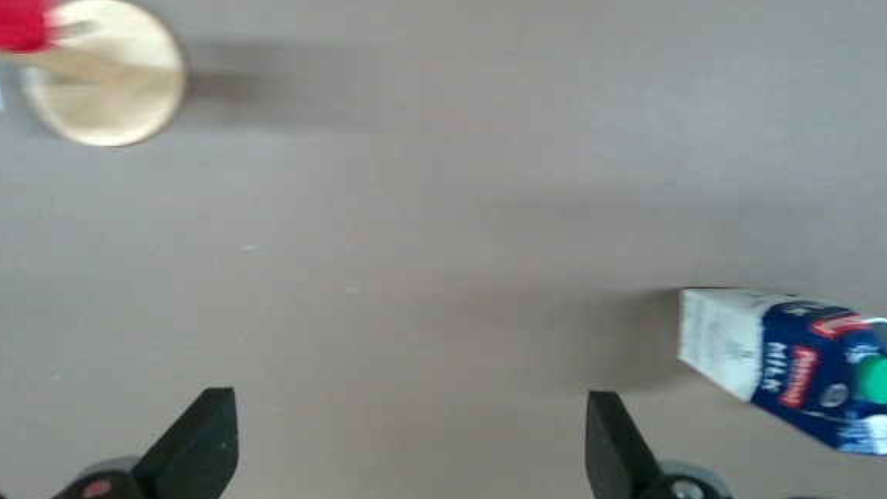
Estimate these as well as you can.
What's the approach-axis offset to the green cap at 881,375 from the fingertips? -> approximately 8.9 inches
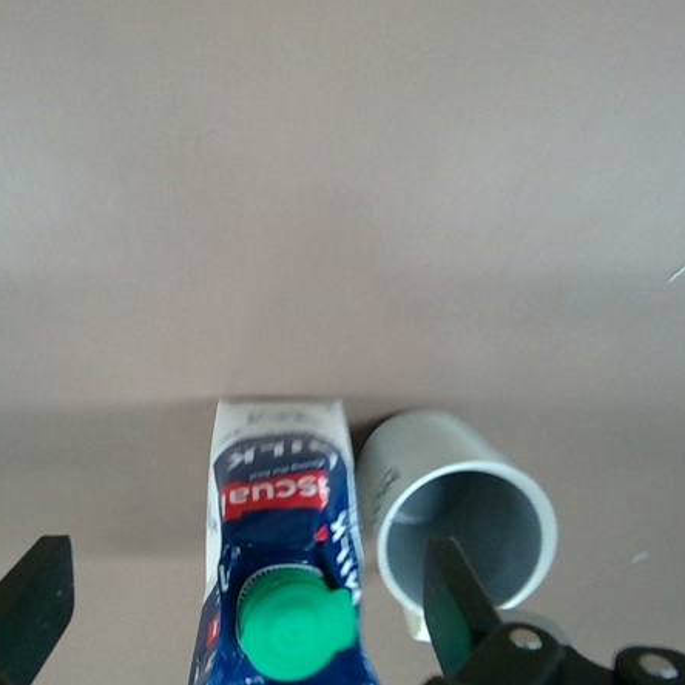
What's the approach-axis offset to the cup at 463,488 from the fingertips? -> approximately 7.4 inches
